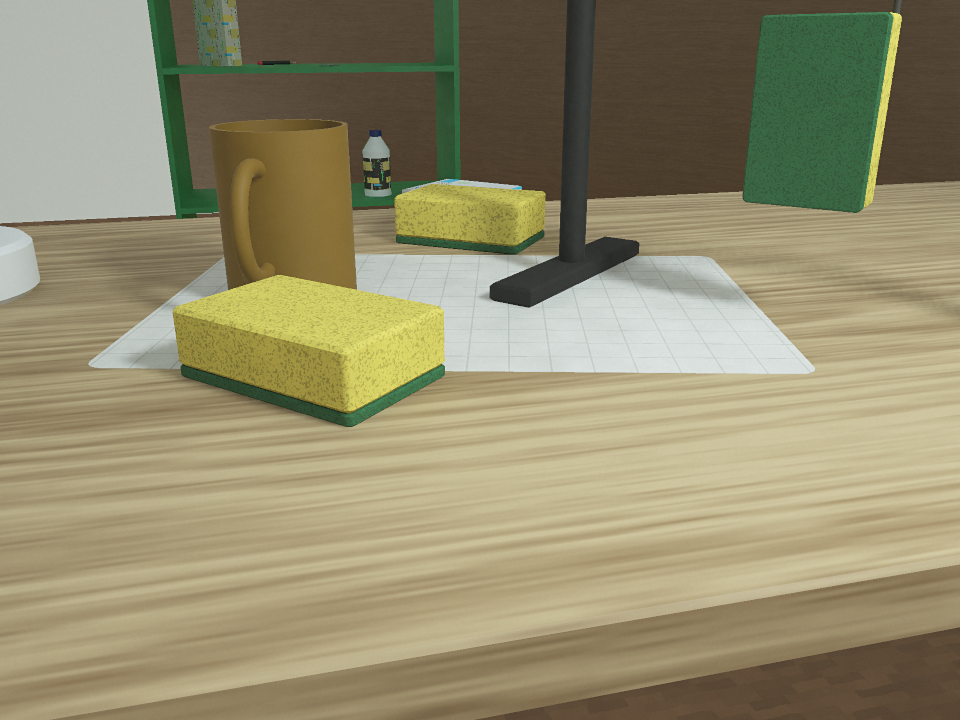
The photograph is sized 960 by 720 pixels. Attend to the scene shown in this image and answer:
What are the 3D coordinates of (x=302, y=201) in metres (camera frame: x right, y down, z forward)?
(-0.103, -0.092, 0.483)

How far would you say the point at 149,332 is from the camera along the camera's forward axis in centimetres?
46.9

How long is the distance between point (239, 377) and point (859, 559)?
0.871 feet

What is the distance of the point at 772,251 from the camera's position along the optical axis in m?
0.644

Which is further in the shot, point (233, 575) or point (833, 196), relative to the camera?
point (833, 196)

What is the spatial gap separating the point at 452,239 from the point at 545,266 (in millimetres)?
121

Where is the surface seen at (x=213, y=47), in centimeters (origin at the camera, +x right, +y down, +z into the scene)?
(-58.5, -68.6, 182.2)

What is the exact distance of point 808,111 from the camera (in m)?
0.436

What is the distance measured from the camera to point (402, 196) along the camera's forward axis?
2.160 feet

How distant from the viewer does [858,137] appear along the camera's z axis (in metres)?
0.426

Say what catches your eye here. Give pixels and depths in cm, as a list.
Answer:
- sponge [470,218]: 63.9 cm

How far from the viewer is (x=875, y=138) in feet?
1.406

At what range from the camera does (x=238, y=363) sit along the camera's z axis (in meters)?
0.379

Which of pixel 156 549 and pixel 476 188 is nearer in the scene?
pixel 156 549

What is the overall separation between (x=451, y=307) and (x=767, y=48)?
22.7cm

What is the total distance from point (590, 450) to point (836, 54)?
0.250 metres

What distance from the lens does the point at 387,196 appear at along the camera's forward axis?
195.9 centimetres

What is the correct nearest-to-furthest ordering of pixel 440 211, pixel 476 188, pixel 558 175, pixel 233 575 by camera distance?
pixel 233 575 < pixel 440 211 < pixel 476 188 < pixel 558 175
